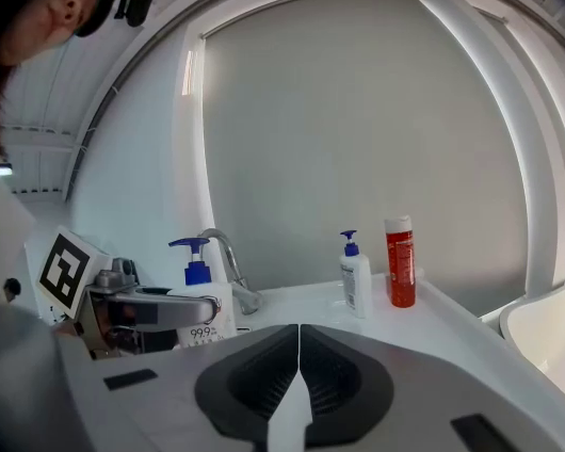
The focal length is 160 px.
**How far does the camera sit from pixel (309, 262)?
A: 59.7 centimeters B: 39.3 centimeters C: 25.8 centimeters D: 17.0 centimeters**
A

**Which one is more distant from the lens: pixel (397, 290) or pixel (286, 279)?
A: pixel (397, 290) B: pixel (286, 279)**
B

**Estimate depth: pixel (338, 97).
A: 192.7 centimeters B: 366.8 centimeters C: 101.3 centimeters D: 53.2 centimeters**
D

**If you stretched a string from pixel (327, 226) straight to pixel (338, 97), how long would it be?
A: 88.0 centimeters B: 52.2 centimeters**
B

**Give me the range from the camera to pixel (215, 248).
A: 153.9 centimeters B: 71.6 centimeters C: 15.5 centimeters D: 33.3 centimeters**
B

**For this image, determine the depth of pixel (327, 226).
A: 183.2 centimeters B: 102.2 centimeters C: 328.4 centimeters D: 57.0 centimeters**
D

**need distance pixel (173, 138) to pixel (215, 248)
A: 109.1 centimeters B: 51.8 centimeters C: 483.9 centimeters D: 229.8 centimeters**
B

